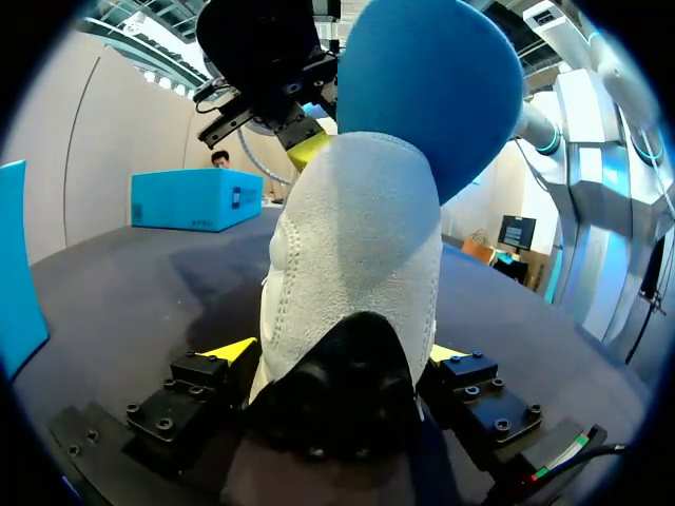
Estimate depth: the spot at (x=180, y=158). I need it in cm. Roughly 182.2 centimetres from the viewpoint.
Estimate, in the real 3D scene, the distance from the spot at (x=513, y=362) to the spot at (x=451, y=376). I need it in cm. It's about 13.7 centimetres.
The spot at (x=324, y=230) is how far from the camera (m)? 0.068 metres, roughly.
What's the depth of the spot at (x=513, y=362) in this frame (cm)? That's 13.3 centimetres.
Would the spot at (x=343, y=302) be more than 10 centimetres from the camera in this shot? No
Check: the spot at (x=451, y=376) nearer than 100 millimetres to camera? Yes
